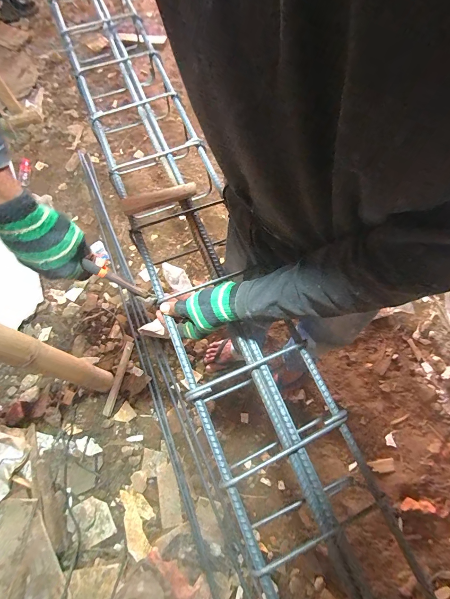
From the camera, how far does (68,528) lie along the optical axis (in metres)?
1.05

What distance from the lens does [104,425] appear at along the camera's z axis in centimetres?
117.6

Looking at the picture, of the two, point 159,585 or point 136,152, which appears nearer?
point 159,585

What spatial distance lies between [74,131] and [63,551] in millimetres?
1902

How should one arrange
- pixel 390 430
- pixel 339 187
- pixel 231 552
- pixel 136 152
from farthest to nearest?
1. pixel 136 152
2. pixel 390 430
3. pixel 231 552
4. pixel 339 187

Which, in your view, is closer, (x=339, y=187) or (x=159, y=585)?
(x=339, y=187)

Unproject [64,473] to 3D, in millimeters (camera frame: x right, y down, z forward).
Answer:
(-588, 638, 1105)

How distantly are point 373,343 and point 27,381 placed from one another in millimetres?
1443

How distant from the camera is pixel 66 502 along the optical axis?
1.07 meters

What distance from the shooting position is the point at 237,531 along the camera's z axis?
1.06 m

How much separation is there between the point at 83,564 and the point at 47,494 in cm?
26.0

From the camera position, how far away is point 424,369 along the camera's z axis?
1.24m

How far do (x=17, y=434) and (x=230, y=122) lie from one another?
135.2cm

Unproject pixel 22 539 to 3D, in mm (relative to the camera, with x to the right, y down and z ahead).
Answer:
(-667, 792, 995)

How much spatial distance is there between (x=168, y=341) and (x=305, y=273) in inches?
38.68

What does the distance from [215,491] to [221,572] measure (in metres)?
0.23

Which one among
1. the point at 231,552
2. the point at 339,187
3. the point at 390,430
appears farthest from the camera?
the point at 390,430

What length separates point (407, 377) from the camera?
1215 millimetres

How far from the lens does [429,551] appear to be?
1083 mm

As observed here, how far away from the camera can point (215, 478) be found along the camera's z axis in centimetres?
111.1

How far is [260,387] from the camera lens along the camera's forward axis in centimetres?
46.9

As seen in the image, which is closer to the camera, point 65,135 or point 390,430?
point 390,430

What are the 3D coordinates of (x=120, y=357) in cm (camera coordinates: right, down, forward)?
(-43.1, 23.9, 124.0)
